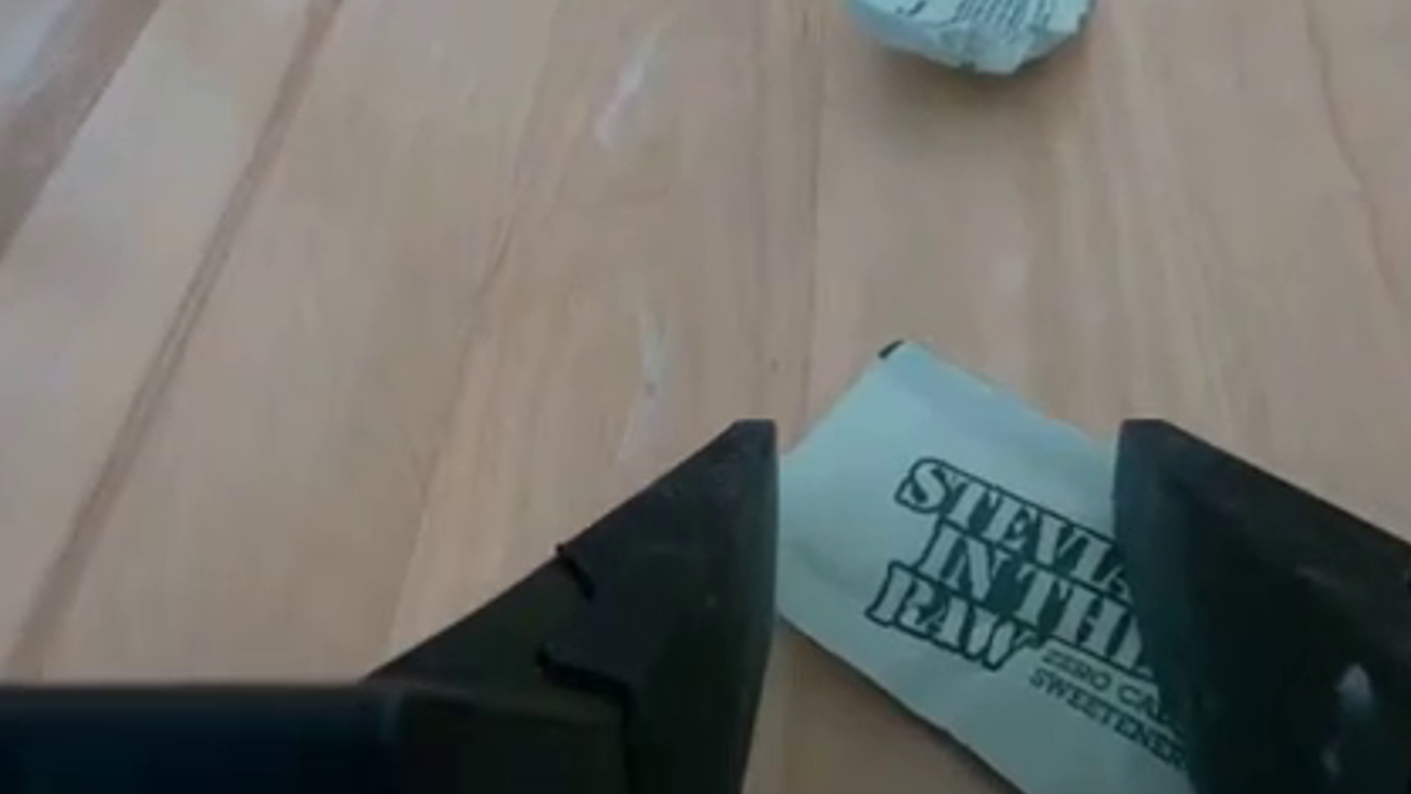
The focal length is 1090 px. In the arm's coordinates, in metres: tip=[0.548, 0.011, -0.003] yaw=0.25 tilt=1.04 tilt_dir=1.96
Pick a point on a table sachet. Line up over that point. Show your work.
Table sachet: pixel (1021, 609)
Going straight down, the gripper lands at: (957, 502)
Error right in the image ≈ 0.006 m
Error up in the image ≈ -0.012 m
Image right, in the arm's axes = (cos(yaw), sin(yaw)) = (cos(0.25), sin(0.25)) = (0.969, 0.247)
Image up, in the arm's axes = (-sin(yaw), cos(yaw)) = (-0.247, 0.969)
Move = error right · image right + error up · image up = 0.006 · (0.969, 0.247) + (-0.012) · (-0.247, 0.969) = (0.009, -0.010) m
New position = tip + move = (0.548, 0.011) + (0.009, -0.010) = (0.557, 0.001) m
Distance to move = √(0.009² + (-0.010)²) = 0.013 m
Lined up to begin with (within 0.02 m)? 0.013 < 0.02, so yes
